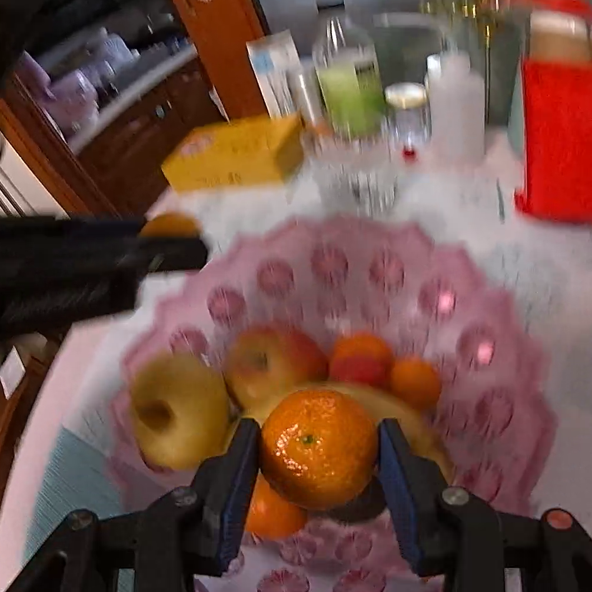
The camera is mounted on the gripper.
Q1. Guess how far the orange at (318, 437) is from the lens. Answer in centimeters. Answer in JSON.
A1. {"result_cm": 10.1}

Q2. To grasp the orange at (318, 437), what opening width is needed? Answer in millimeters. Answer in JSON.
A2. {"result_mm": 36}

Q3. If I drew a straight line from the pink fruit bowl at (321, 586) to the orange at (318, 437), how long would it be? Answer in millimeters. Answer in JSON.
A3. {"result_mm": 122}

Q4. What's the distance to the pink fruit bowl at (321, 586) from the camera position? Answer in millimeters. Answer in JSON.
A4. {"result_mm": 160}

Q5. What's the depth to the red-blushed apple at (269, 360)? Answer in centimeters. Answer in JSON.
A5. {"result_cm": 22.0}

